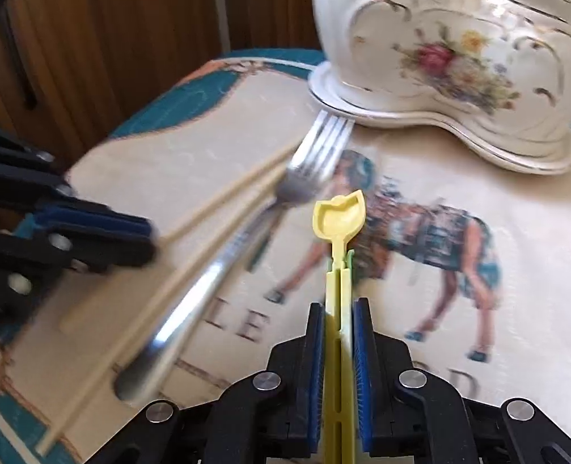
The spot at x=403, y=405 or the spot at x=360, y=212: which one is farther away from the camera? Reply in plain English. From the camera's viewpoint, the farther of the spot at x=403, y=405 and the spot at x=360, y=212 is the spot at x=360, y=212.
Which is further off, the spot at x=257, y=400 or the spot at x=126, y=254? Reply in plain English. In this photo, of the spot at x=257, y=400 and the spot at x=126, y=254, the more distant one is the spot at x=126, y=254.
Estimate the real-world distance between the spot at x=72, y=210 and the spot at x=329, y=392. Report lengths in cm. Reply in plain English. Measured point to point, the spot at x=72, y=210 and the spot at x=329, y=392 are 12.5 centimeters apart.
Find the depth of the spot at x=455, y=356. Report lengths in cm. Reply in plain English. The range from the camera to the spot at x=455, y=356 is 11.7 centimeters.
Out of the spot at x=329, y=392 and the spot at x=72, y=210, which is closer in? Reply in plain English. Of the spot at x=329, y=392 and the spot at x=72, y=210, the one in front from the camera's view is the spot at x=329, y=392.
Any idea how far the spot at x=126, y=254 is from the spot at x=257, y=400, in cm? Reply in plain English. The real-world distance between the spot at x=126, y=254 and the spot at x=257, y=400 is approximately 10.3 centimeters.
